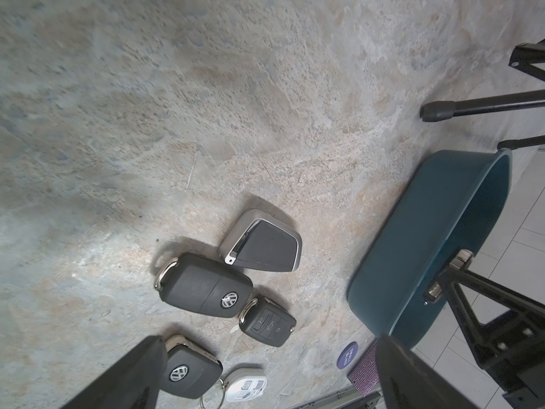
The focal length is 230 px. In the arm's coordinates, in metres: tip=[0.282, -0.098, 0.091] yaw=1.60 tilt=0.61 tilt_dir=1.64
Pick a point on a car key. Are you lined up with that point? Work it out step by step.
Car key: at (268, 322)
Spot straight below the gripper: (209, 257)
Error right in the image ≈ 0.040 m
Error up in the image ≈ -0.076 m
Image right, in the arm's axes = (cos(yaw), sin(yaw)) = (cos(1.60), sin(1.60)) = (-0.029, 1.000)
Image up, in the arm's axes = (-sin(yaw), cos(yaw)) = (-1.000, -0.029)
Move = error right × image right + error up × image up = 0.040 × (-0.029, 1.000) + (-0.076) × (-1.000, -0.029) = (0.075, 0.042) m
Goal = tip + move = (0.282, -0.098) + (0.075, 0.042) = (0.357, -0.056) m
Length of the move = √(0.075² + 0.042²) = 0.086 m
Lined up (within 0.02 m)? 0.086 ≥ 0.02, so no
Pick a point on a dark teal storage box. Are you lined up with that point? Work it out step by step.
Dark teal storage box: at (449, 206)
Spot straight below the gripper: (209, 257)
Error right in the image ≈ 0.229 m
Error up in the image ≈ -0.007 m, after correcting for the viewing angle (in raw pixels, the point is above the landing spot)
Image right, in the arm's axes = (cos(yaw), sin(yaw)) = (cos(1.60), sin(1.60)) = (-0.029, 1.000)
Image up, in the arm's axes = (-sin(yaw), cos(yaw)) = (-1.000, -0.029)
Move = error right × image right + error up × image up = 0.229 × (-0.029, 1.000) + (-0.007) × (-1.000, -0.029) = (0.000, 0.229) m
Goal = tip + move = (0.282, -0.098) + (0.000, 0.229) = (0.282, 0.131) m
Length of the move = √(0.000² + 0.229²) = 0.229 m
Lined up (within 0.02 m)? 0.229 ≥ 0.02, so no
